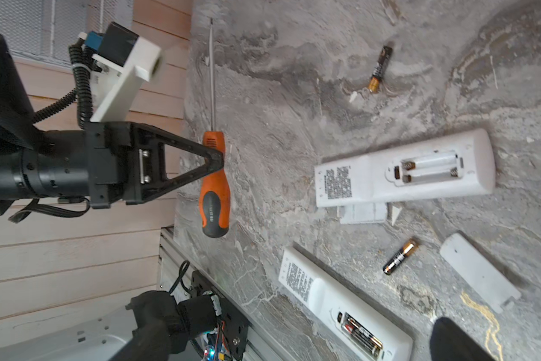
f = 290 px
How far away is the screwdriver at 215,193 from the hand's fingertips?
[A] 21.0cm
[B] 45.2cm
A
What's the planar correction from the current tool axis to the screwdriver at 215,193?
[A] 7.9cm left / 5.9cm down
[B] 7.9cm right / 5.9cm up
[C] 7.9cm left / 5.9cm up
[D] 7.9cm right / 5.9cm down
A
